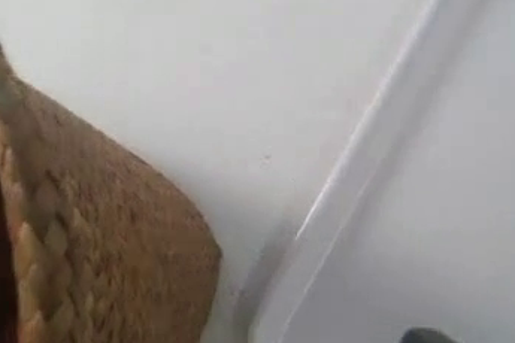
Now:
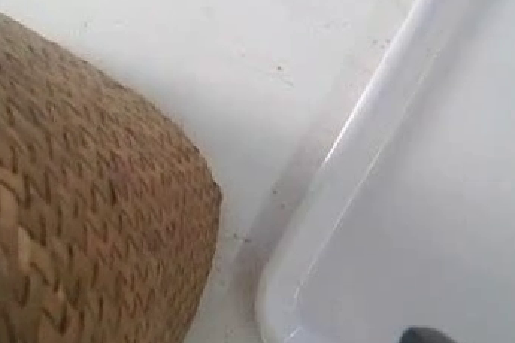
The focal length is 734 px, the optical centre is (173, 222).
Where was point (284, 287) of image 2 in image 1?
[270, 329]
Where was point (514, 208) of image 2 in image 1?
[450, 265]
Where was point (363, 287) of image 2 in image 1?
[333, 329]
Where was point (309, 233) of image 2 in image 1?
[290, 285]
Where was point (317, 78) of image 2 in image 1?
[295, 165]
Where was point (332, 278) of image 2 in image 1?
[308, 322]
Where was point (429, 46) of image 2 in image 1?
[380, 142]
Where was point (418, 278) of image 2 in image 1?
[377, 322]
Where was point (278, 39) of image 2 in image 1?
[265, 136]
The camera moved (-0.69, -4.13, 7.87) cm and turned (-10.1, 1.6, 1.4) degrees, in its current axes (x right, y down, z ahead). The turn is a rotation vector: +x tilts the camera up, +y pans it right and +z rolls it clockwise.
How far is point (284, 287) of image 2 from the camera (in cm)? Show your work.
In image 1: (270, 329)
Lens distortion: small
Corrected for the turn = (270, 329) rotated by (10.1, -1.6, -1.4) degrees = (249, 197)
Disparity in y = 197 − 287 = -90 px
Pixels from centre = 197 − 222 = -25 px
Depth = (focal length × move down − pixels from centre × move ahead) / disparity = (734 × (-4.13) − (-25) × 7.87) / (-90) = (-3031.42 − (-196.75)) / (-90) = -2834.67 / (-90) = 31.5 cm
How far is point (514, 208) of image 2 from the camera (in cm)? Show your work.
In image 1: (450, 265)
Lens distortion: small
Corrected for the turn = (450, 265) rotated by (10.1, -1.6, -1.4) degrees = (428, 129)
Disparity in x = 428 − 514 = -86 px
Pixels from centre = 428 − 173 = 255 px
Depth = (focal length × move right − pixels from centre × move ahead) / disparity = (734 × (-0.69) − 255 × 7.87) / (-86) = (-506.46 − 2006.85) / (-86) = -2513.31 / (-86) = 29.2 cm
